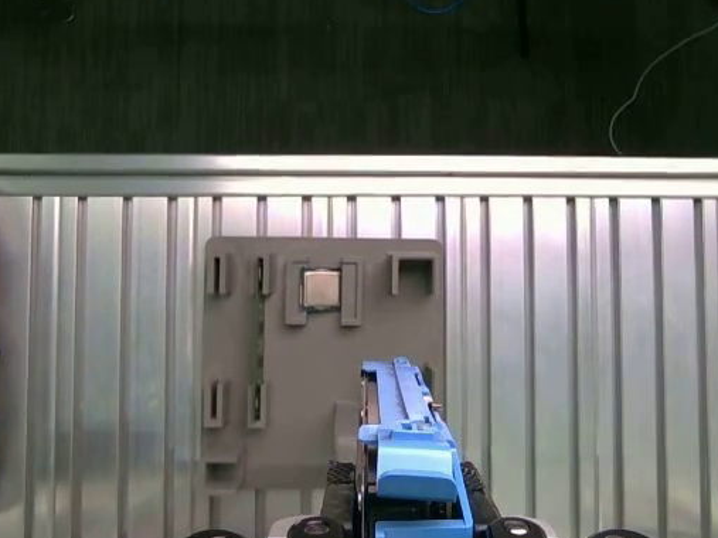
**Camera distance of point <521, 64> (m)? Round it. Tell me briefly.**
Maybe 1.3m.

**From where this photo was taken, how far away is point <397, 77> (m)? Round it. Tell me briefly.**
1.3m.

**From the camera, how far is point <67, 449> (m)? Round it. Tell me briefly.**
0.5m from the camera.

